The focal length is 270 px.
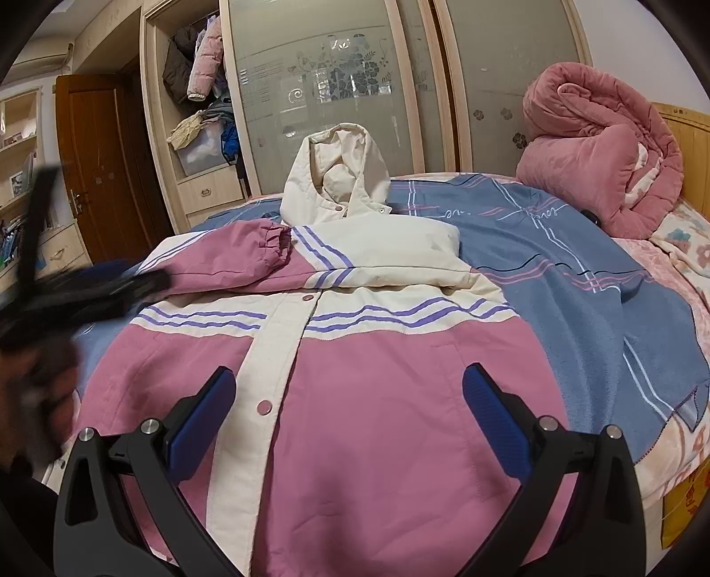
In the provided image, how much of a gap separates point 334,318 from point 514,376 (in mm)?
192

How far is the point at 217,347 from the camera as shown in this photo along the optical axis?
273mm

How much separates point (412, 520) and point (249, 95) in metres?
1.437

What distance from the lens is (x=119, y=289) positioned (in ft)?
0.431

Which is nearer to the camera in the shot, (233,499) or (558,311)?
(233,499)

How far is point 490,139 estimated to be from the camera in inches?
38.45

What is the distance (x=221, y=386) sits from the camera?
97mm

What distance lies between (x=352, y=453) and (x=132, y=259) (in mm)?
2355

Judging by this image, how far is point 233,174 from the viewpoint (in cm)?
123.2

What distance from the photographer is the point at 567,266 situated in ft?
1.073

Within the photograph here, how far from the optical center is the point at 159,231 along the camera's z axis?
6.661ft

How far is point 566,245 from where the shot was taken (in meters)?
0.399

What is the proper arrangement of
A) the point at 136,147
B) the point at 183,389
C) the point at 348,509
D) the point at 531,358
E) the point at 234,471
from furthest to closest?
the point at 136,147
the point at 183,389
the point at 531,358
the point at 234,471
the point at 348,509

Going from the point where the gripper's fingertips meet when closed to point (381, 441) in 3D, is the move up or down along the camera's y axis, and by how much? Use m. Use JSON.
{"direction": "down", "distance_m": 0.070}

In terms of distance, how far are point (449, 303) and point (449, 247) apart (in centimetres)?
11.4

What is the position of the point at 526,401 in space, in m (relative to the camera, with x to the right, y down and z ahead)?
(0.133, 0.085, 0.165)

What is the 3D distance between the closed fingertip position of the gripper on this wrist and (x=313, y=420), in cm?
9.8

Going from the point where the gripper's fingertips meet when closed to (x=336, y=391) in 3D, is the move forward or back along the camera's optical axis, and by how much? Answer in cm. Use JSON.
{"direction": "forward", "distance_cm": 8.3}

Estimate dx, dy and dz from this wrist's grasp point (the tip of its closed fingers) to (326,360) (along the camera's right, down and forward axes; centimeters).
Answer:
(-2.4, 2.8, 11.3)

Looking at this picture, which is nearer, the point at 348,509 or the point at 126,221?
the point at 348,509

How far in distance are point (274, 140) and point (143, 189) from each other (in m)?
1.629

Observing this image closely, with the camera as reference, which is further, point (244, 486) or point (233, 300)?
point (233, 300)

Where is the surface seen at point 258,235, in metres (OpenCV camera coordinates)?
(-0.152, -0.091, 0.427)

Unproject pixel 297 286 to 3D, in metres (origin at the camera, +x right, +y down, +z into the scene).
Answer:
(-0.072, -0.005, 0.362)

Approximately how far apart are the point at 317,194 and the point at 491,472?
559mm

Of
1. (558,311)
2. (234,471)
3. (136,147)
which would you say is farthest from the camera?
(136,147)

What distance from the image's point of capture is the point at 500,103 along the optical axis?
87.0 centimetres
